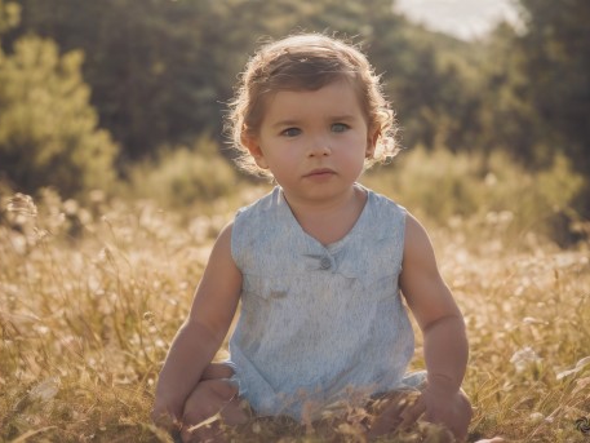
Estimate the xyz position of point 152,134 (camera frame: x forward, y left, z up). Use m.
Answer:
(21.16, 3.63, 2.21)

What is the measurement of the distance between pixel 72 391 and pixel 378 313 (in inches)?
39.5

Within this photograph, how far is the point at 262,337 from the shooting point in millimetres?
2632

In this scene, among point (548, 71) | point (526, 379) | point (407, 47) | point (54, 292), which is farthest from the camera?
point (407, 47)

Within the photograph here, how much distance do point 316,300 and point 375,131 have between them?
2.02 ft

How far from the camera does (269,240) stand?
2605 mm

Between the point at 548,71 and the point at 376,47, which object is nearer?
the point at 548,71

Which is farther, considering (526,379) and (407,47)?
(407,47)

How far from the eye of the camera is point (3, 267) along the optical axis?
4.09m

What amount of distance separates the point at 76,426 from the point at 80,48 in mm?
19940

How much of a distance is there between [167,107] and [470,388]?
19.2 meters

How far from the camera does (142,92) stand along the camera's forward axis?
21226 millimetres

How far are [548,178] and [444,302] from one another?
8130mm

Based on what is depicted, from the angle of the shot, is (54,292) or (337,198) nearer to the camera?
(337,198)

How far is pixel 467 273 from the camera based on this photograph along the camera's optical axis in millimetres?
4165

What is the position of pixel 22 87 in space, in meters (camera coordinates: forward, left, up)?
(11.37, 3.73, 1.84)

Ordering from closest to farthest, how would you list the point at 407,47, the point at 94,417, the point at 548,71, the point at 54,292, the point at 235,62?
the point at 94,417 < the point at 54,292 < the point at 548,71 < the point at 235,62 < the point at 407,47

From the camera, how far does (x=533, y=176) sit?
1269cm

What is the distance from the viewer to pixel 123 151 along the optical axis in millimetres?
20809

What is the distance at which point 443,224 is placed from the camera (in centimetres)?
981

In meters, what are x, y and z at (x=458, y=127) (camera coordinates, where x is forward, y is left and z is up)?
(23.08, -4.59, 2.64)

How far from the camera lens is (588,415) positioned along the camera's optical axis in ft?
7.61

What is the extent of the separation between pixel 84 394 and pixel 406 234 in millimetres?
1130
